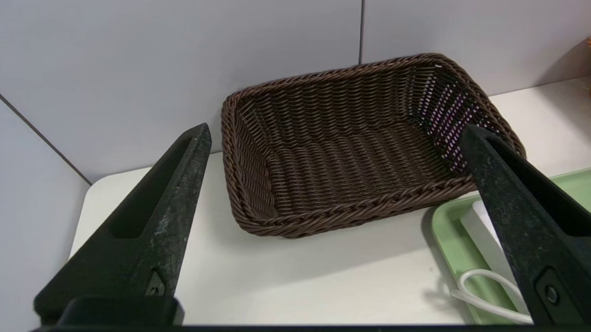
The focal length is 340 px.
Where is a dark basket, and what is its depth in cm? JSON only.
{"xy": [350, 149], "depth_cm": 46.4}
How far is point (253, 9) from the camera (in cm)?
34.7
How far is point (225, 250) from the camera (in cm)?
39.2
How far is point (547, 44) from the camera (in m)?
0.467
